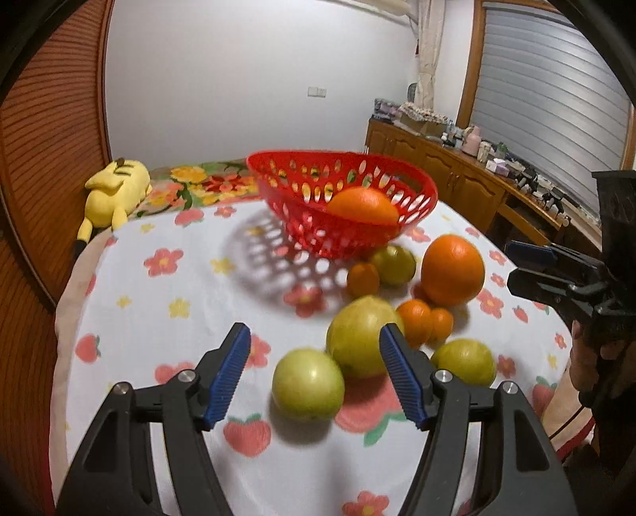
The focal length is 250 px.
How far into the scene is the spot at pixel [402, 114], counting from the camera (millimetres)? 1620
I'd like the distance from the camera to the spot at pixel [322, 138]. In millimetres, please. 2047
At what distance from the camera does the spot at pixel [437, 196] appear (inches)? 10.3
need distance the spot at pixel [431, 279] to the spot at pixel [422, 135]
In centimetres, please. 177.0
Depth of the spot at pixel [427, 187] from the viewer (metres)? 0.292
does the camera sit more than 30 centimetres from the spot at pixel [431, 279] No
